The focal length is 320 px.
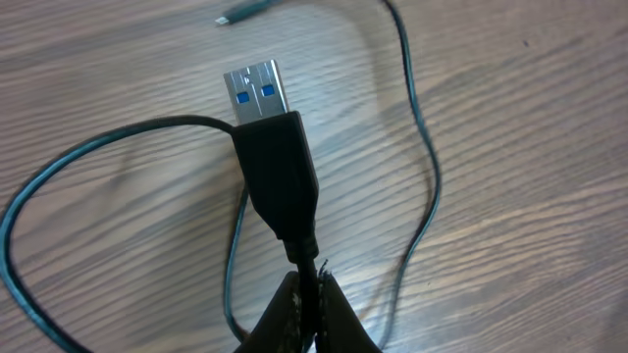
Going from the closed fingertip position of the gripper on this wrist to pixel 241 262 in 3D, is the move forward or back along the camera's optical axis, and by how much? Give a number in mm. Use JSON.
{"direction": "forward", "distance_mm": 139}

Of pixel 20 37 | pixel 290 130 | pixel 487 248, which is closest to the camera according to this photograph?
pixel 290 130

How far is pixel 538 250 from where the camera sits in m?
0.27

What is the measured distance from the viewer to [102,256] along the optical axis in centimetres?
22.0

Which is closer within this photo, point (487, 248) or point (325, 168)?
point (325, 168)

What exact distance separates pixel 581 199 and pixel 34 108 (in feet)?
1.39

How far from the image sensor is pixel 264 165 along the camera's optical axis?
0.08m

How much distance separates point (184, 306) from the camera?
0.23 meters

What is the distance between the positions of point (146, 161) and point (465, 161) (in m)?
0.24

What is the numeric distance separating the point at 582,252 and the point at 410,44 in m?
0.23

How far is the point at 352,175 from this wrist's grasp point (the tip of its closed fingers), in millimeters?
153

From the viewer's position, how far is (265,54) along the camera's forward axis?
0.23 m

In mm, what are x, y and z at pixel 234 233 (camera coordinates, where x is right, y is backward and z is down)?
(-59, -231, 41)

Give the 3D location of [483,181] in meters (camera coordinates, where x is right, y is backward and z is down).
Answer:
(0.136, -0.257, 0.004)

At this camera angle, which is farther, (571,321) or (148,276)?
(571,321)

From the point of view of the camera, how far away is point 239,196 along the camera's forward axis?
0.757 ft

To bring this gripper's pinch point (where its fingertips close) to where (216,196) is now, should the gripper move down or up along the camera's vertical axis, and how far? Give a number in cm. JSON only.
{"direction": "up", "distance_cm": 2.0}

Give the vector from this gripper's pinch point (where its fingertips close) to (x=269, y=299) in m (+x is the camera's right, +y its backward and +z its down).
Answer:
(-0.033, -0.144, 0.058)

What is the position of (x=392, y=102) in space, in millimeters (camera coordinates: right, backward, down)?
(59, -241, -56)

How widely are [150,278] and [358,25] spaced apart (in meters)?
0.24

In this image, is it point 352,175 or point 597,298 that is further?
point 597,298

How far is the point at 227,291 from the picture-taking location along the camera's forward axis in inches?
9.21

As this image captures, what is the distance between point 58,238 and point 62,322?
0.06 metres

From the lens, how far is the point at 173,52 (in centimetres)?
21.6

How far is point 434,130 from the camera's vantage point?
0.811 ft

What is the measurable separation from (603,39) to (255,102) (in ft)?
1.07

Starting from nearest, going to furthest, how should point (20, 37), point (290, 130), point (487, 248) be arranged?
point (290, 130)
point (20, 37)
point (487, 248)
